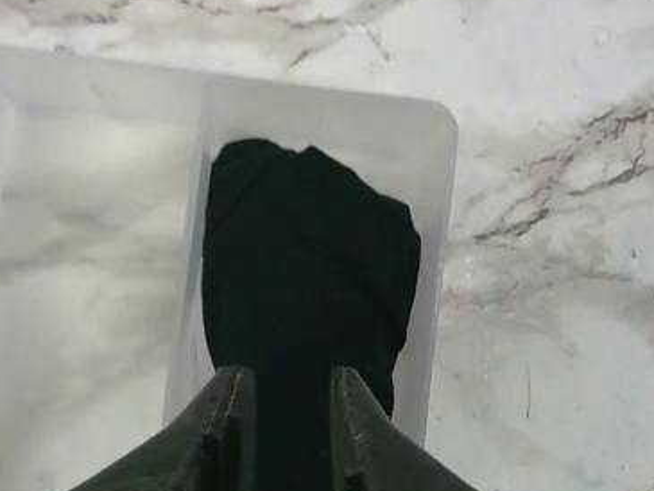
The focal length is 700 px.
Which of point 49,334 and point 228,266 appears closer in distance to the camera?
point 228,266

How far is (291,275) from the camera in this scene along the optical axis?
0.206 meters

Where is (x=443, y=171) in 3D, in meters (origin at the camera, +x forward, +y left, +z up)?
(0.264, -0.043, 0.027)

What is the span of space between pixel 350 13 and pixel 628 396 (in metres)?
0.178

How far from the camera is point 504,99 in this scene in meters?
0.270

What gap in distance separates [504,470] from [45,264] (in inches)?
7.16

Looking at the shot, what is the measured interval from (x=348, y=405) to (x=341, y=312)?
0.298 ft

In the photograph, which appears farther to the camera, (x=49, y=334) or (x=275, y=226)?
(x=49, y=334)

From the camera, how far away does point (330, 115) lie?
0.858 ft

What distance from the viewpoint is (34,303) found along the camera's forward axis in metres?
0.243

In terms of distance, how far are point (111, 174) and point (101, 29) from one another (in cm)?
5.3

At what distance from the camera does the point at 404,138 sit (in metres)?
0.264

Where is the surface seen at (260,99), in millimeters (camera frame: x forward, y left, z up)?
(259, 24, 53)

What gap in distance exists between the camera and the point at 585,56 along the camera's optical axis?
0.902 ft

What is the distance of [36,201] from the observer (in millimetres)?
246

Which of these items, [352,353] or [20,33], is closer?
[352,353]

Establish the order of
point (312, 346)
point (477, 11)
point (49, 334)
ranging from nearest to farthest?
point (312, 346) → point (49, 334) → point (477, 11)

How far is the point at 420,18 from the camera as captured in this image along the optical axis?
0.269 meters

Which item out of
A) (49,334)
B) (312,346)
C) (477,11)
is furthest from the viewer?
(477,11)

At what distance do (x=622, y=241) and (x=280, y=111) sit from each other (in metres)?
0.139

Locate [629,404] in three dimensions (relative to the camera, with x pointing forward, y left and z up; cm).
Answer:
(26.4, -11.5, -6.0)

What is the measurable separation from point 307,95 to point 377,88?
1.03 inches

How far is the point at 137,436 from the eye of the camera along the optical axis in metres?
0.242
